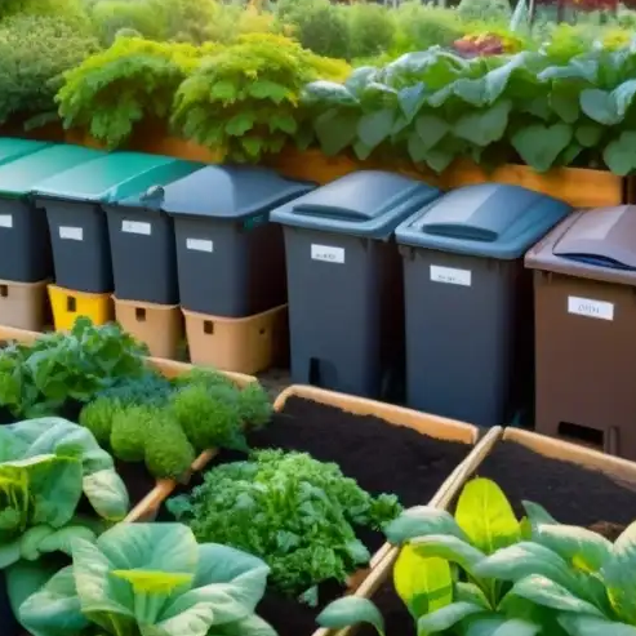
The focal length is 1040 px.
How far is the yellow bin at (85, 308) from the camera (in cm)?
548.8
